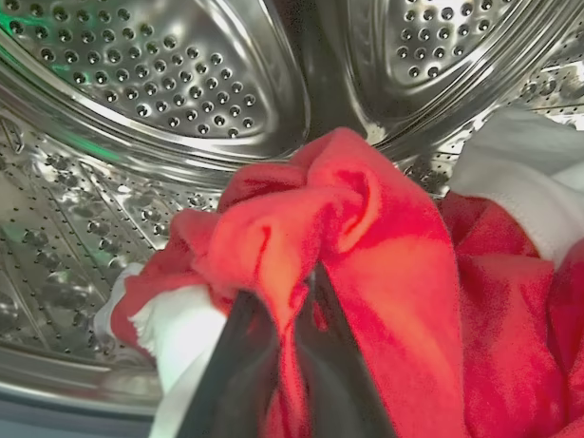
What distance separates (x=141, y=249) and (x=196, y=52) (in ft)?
0.53

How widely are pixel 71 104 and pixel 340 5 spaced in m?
0.23

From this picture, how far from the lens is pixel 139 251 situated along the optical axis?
1.088ft

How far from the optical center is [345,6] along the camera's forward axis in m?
0.35

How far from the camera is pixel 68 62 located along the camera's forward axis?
1.175 feet

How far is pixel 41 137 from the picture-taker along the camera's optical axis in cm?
35.6

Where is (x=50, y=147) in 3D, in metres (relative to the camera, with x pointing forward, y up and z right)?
(0.355, 0.054, -0.184)

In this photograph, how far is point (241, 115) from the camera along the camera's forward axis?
406 millimetres

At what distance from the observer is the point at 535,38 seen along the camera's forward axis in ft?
1.17

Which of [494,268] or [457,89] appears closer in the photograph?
[494,268]

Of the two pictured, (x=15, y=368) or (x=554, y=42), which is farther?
(x=554, y=42)

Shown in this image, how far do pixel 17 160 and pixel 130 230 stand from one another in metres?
0.09

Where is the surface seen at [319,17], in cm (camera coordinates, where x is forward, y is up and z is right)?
(35.8, 15.5, 2.1)

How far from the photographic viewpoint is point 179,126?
1.324 ft

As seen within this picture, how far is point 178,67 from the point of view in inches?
14.67

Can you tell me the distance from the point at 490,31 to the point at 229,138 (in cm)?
23.4

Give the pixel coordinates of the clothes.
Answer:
(547,352)
